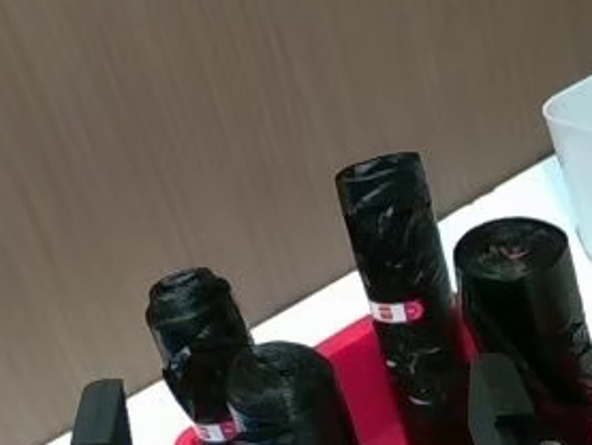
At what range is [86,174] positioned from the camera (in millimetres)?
559

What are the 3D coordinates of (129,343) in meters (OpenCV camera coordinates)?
(-0.119, 0.085, 0.611)

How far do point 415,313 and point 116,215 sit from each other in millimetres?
232

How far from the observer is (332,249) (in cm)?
67.5

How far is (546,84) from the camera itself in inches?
28.99

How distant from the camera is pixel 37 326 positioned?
0.573 metres

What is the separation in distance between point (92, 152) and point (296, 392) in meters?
0.305

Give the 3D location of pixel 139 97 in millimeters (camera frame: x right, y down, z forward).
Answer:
(-106, -84, 561)

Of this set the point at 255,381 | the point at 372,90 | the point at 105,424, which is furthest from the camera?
the point at 372,90

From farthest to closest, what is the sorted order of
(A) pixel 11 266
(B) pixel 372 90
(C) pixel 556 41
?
(C) pixel 556 41, (B) pixel 372 90, (A) pixel 11 266

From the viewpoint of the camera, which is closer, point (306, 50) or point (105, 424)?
point (105, 424)

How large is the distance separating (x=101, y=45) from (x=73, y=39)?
19mm

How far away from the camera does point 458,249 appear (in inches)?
13.88

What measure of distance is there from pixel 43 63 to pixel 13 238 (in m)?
0.116

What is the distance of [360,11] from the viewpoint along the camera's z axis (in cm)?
62.5

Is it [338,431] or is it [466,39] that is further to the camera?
[466,39]

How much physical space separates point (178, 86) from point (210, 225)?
0.106 meters

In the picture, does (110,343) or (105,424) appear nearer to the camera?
(105,424)

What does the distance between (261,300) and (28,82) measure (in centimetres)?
24.4

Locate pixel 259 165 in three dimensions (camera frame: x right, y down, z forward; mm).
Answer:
(-27, -42, 621)

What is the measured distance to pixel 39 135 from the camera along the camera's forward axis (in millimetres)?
536

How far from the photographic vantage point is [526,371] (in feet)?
1.107

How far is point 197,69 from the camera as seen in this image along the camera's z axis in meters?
0.575
